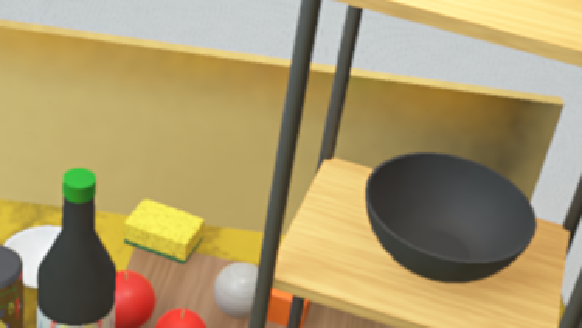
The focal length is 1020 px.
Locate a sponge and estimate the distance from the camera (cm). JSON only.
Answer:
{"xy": [163, 230], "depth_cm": 129.4}

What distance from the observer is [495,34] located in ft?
2.277

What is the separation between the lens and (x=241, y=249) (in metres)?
1.344

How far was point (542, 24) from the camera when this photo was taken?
70.6 centimetres

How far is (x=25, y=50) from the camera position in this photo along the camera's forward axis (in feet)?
4.808

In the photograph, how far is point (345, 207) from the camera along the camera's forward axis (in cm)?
96.6

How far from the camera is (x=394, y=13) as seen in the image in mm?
708

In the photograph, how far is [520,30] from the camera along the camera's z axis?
0.694 metres

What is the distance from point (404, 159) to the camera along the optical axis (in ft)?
3.100
